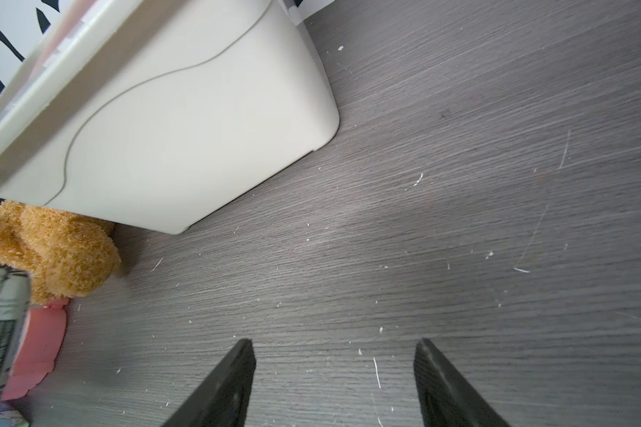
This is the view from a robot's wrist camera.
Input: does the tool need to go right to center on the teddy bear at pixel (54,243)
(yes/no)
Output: no
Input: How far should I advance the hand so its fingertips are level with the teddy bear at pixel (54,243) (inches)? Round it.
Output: 8
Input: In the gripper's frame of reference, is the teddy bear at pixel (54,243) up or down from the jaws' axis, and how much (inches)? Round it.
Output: 4 down
